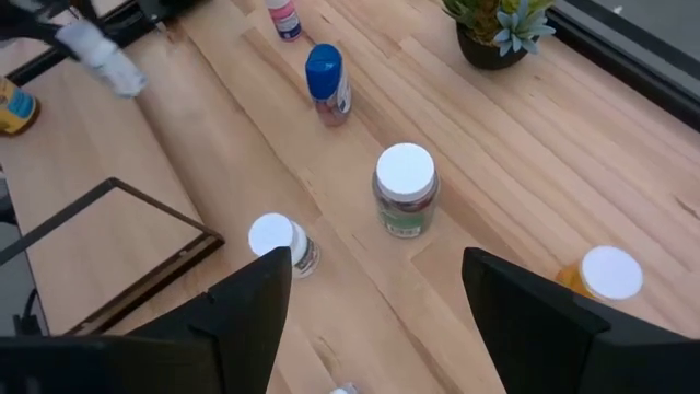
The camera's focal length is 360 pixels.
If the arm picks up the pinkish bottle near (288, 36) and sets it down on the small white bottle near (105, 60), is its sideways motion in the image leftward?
yes
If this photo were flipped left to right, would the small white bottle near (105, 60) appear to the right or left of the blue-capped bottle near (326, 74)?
right
